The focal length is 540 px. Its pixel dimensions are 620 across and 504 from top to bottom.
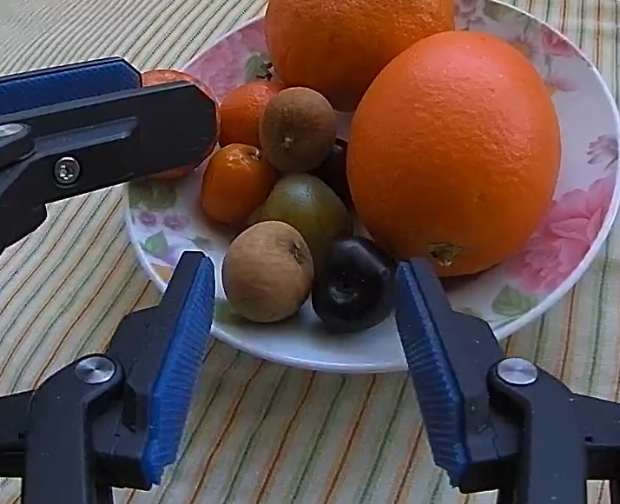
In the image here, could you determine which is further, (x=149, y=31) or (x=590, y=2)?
(x=149, y=31)

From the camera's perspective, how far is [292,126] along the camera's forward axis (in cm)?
16.0

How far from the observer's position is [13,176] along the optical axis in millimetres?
78

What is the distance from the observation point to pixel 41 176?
0.280ft

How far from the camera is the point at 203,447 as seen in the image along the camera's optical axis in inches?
6.09

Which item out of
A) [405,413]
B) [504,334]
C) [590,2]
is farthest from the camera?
[590,2]

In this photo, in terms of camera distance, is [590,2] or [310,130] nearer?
[310,130]

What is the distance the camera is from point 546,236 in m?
0.148

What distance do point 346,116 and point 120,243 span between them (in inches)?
4.12

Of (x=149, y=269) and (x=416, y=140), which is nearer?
(x=416, y=140)

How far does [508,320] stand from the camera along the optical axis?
0.129 metres

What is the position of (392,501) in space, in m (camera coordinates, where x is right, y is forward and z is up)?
(0.022, 0.137, -0.071)

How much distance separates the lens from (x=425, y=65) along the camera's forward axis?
0.447 ft

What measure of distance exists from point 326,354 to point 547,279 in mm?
61

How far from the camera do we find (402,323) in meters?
0.112

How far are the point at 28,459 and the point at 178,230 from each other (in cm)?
11.9

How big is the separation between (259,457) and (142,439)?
3.30 inches

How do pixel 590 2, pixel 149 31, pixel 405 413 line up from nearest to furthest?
1. pixel 405 413
2. pixel 590 2
3. pixel 149 31

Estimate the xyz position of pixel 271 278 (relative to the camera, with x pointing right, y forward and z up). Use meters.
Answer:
(-0.010, 0.139, -0.007)

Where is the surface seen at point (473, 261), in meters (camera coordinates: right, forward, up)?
(0.043, 0.138, -0.004)

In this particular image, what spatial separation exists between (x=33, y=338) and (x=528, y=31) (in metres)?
0.231

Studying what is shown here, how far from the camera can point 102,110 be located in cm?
9.9

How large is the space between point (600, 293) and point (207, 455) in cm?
13.3
